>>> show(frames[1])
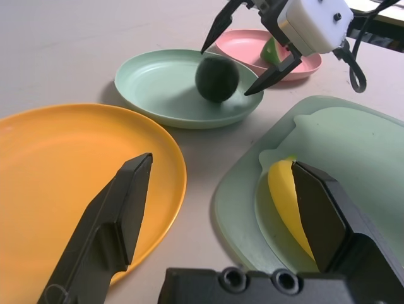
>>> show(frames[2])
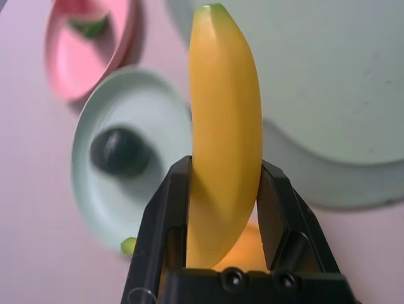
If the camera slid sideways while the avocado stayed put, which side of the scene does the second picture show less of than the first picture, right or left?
left
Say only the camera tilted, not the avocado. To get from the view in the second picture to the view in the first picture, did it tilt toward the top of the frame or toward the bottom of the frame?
toward the bottom of the frame
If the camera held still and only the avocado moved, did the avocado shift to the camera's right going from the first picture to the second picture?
no
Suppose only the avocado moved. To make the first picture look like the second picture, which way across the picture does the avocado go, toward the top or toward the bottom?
toward the bottom
